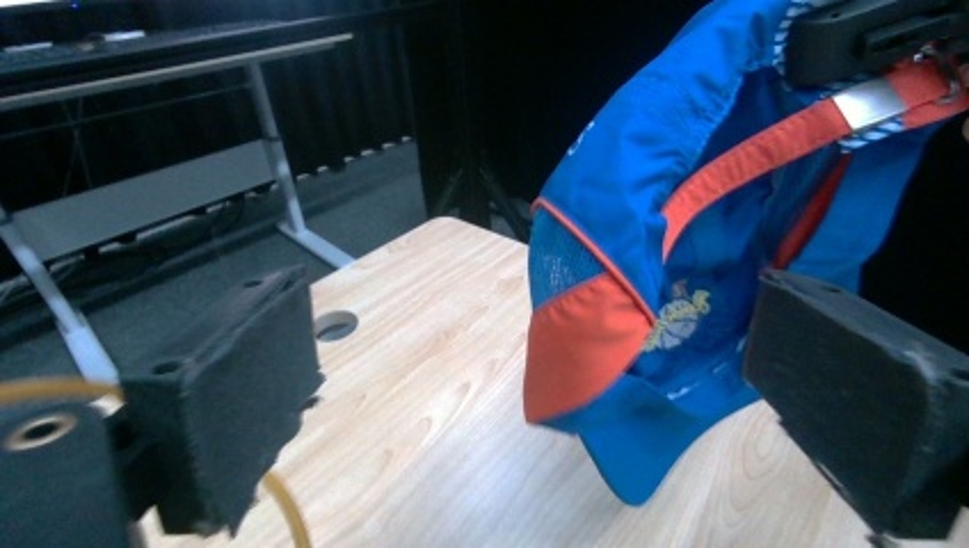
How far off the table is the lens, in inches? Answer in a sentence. The lens's height over the table is 12.8 inches.
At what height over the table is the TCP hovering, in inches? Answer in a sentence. The fingertips are 10.1 inches off the table.
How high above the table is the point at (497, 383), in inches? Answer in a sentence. Relative to the table, the height of the point at (497, 383) is 0.0 inches.
